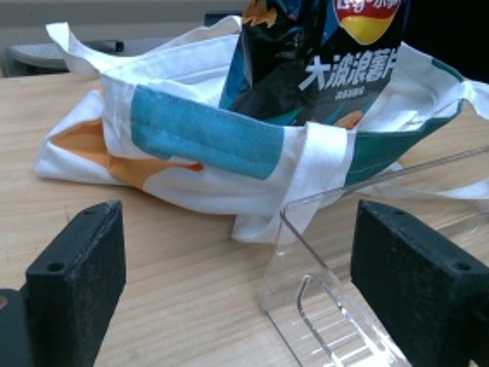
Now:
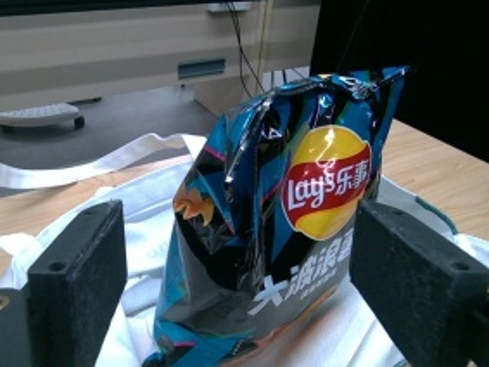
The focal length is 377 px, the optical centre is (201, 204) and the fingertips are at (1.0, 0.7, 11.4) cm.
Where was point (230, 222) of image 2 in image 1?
[294, 12]
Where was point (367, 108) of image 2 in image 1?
out of view
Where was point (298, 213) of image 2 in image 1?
[343, 14]
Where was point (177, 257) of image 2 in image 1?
[239, 61]
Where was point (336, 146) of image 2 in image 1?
out of view
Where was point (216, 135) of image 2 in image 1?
out of view
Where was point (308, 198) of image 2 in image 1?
[352, 3]
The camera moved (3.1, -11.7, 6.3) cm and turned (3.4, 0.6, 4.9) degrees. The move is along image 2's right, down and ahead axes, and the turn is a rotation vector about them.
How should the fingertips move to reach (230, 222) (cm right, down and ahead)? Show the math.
Same point in image 1: (294, 12)
Lens distortion: small
Without the rotation = (294, 12) rotated by (-3.4, -0.6, -4.9) degrees = (272, 33)
Parallax in y = 33 - 222 = -189 px
Pixels from centre = 33 - 204 = -171 px
Depth = (focal length × move down - pixels from centre × move ahead) / parallax = (377 × (-11.7) - (-171) × 6.3) / (-189) = (-4410.9 - (-1077.3)) / (-189) = -3333.6 / (-189) = 17.6 cm
Right of the camera = (x - centre x) × depth / focal length = (230 - 201) × 17.6 / 377 = 1.4 cm
Down from the camera = (y - centre y) × depth / focal length = (222 - 204) × 17.6 / 377 = 0.8 cm
Offset = (right, down, depth) - fingertips = (1.4, 0.8, 17.6) - (1.0, 0.7, 11.4) = (0.4, 0.1, 6.2) cm
Between the fingers? no
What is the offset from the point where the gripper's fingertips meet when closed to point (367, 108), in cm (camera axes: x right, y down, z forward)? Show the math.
Same point in image 1: out of view, so can't triangulate
Estimated depth ≈ 19.3 cm
Right of the camera = (x - centre x) × depth / focal length = (367 - 201) × 19.3 / 377 = 8.5 cm
Down from the camera = (y - centre y) × depth / focal length = (108 - 204) × 19.3 / 377 = -4.9 cm
Offset = (right, down, depth) - fingertips = (8.5, -4.9, 19.3) - (1.0, 0.7, 11.4) = (7.5, -5.6, 7.9) cm
Between the fingers? no
